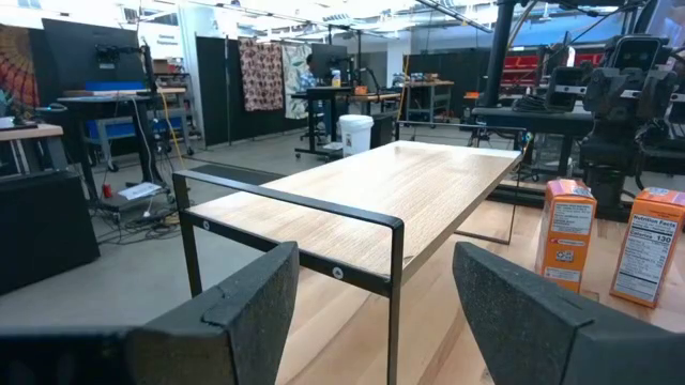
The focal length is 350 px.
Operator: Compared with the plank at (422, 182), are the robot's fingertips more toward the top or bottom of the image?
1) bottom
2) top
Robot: 1)
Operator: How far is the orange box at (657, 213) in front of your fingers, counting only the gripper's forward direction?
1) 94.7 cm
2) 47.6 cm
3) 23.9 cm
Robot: 3)
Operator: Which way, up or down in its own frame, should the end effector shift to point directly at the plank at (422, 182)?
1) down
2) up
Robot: 1)
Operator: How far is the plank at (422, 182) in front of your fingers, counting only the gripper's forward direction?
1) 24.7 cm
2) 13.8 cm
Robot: 1)
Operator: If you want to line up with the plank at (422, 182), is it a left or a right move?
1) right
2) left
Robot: 1)
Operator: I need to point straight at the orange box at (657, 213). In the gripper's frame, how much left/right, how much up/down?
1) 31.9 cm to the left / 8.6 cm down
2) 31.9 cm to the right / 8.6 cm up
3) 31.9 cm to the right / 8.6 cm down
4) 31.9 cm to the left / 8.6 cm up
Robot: 3)
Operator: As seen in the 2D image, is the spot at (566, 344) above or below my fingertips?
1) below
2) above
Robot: 1)
